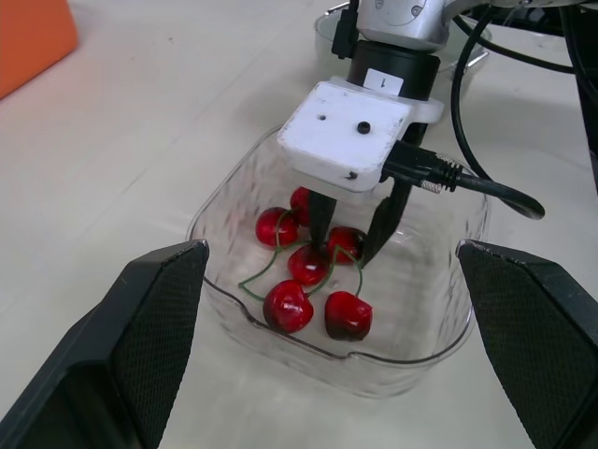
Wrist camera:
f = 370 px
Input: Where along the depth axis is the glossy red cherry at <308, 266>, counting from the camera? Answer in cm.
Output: Close to 24.3 centimetres.
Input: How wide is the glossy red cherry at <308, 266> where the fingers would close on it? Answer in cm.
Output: That'd be about 2.6 centimetres.
